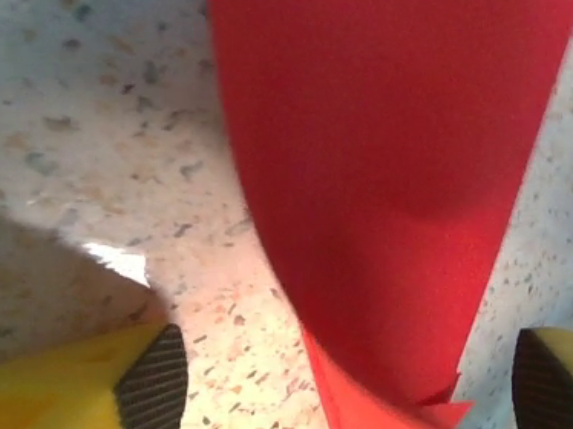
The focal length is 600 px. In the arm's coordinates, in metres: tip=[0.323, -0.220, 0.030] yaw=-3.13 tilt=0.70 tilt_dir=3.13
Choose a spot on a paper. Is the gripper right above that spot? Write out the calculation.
Paper: at (386, 181)
Spot straight below the gripper: (283, 292)
Gap right in the image ≈ 0.020 m
Gap up in the image ≈ 0.018 m
Image right, in the arm's axes = (cos(yaw), sin(yaw)) = (cos(-3.13), sin(-3.13)) = (-1.000, -0.012)
Image up, in the arm's axes = (-sin(yaw), cos(yaw)) = (0.012, -1.000)
Move = gap right · image right + gap up · image up = 0.020 · (-1.000, -0.012) + 0.018 · (0.012, -1.000) = (-0.020, -0.018) m
New position = tip + move = (0.323, -0.220) + (-0.020, -0.018) = (0.303, -0.238) m
Distance to move = √((-0.020)² + (-0.018)²) = 0.027 m
Lined up (within 0.02 m)? 0.027 ≥ 0.02, so no
